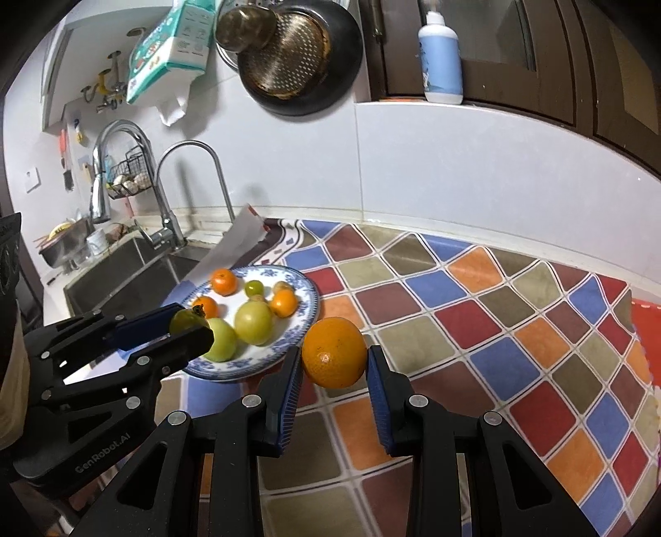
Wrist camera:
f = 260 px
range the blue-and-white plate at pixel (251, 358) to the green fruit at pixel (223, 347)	3 cm
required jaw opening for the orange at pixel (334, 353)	3 cm
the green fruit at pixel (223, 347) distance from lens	25 cm
